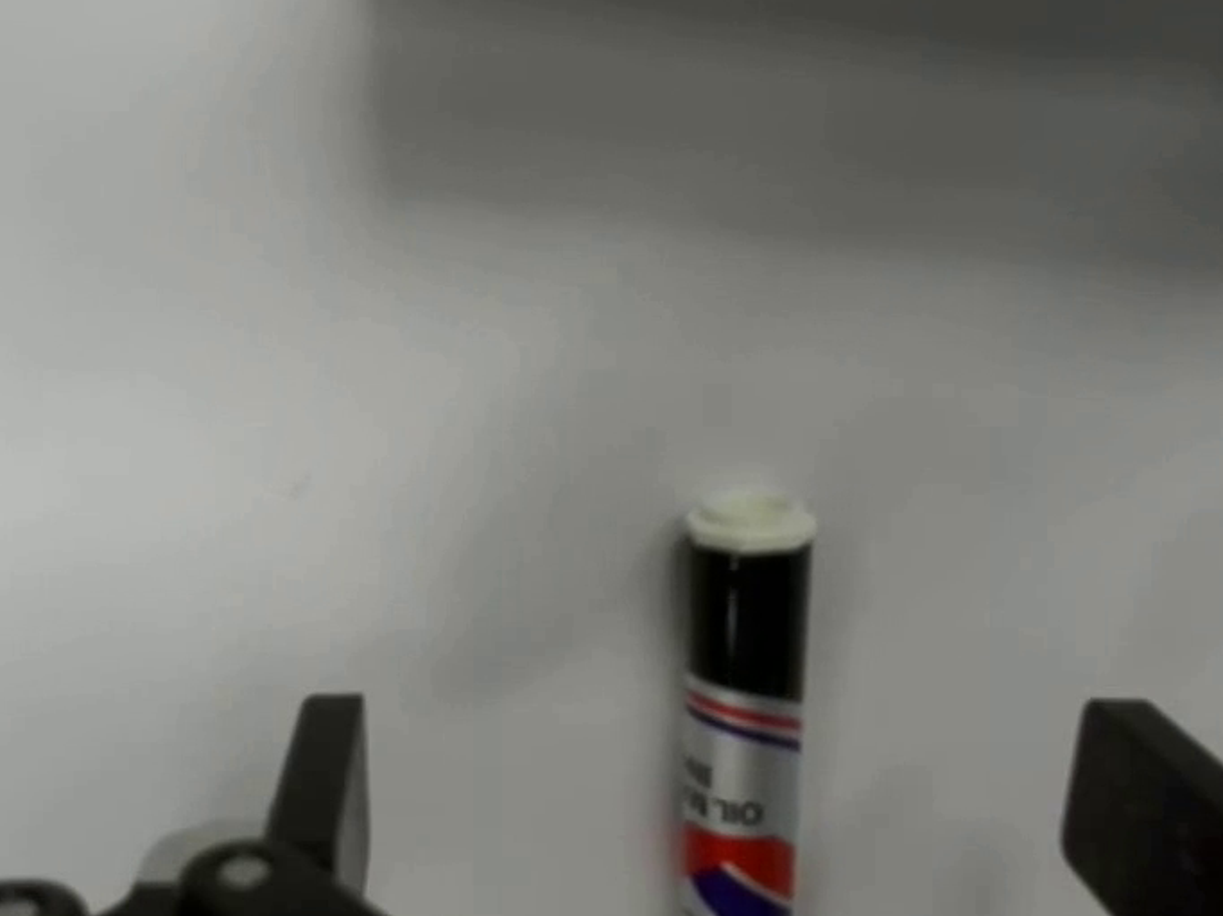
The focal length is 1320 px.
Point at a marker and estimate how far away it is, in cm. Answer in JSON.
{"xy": [748, 527], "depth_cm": 16.8}
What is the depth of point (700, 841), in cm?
18.1
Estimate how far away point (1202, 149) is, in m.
0.16
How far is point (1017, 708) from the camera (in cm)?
18.9
